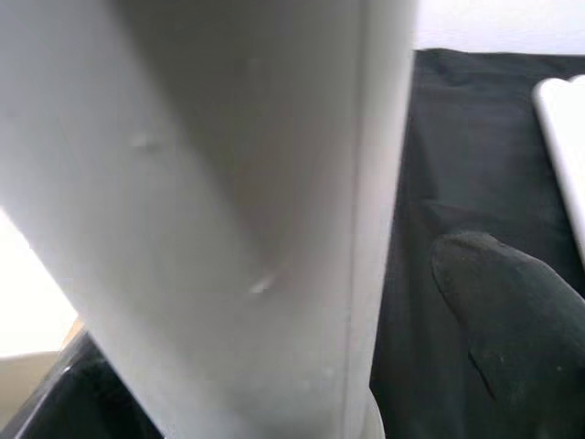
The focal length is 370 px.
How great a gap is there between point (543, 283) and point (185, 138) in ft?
0.22

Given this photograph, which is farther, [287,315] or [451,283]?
[451,283]

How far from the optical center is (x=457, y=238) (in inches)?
3.54

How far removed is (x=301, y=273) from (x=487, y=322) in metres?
0.04

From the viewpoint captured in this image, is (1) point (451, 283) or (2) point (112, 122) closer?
(2) point (112, 122)

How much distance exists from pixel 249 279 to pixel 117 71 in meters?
0.03

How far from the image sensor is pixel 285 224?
0.05 m

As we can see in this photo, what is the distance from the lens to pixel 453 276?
0.08 meters

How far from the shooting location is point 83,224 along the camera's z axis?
1.70 inches

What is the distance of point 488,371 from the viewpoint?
69mm

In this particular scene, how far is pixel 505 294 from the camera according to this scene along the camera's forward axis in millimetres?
69

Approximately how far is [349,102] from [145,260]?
43 mm

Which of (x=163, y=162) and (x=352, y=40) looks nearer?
(x=163, y=162)

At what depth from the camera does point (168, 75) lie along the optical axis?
1.44 inches

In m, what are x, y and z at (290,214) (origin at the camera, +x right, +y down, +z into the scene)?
(0.000, 0.000, 0.046)

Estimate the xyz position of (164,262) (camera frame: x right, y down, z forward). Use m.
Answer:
(-0.015, 0.006, 0.044)

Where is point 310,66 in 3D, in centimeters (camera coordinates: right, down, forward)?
(0.2, -1.7, 4.4)

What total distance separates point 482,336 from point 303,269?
1.69 inches

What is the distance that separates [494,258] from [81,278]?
75 millimetres

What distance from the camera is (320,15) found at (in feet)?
0.14

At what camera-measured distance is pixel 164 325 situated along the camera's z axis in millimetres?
48
